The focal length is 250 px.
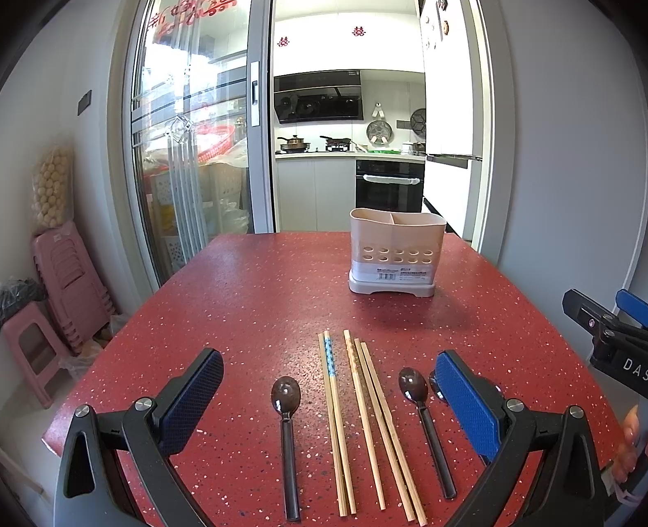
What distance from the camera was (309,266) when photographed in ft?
1.764

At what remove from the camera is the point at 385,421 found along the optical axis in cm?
20.5

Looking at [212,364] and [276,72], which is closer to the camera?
[212,364]

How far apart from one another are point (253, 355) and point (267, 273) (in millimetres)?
233

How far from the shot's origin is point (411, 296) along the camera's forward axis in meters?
0.417

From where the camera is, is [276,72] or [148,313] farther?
[276,72]

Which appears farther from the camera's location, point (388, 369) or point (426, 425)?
point (388, 369)

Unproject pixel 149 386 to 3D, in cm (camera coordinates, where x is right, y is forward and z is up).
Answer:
(-22.2, 23.5, -15.0)

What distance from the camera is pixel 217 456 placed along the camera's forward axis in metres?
0.168

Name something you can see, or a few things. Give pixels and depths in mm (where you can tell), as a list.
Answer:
- beige two-compartment utensil holder (395, 252): 389 mm
- glass sliding door (190, 161)
- red table (260, 309): 394 mm

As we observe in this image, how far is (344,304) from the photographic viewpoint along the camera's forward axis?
402 mm

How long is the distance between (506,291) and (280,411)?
1.528 feet

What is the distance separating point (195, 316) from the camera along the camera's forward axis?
37.4cm

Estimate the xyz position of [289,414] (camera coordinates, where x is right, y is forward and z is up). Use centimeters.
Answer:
(-3.5, 22.0, -15.0)

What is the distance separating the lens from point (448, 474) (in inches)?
5.56

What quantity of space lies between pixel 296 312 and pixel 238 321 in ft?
0.302

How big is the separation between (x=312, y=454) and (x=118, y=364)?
0.306 m

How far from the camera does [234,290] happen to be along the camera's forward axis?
451 millimetres
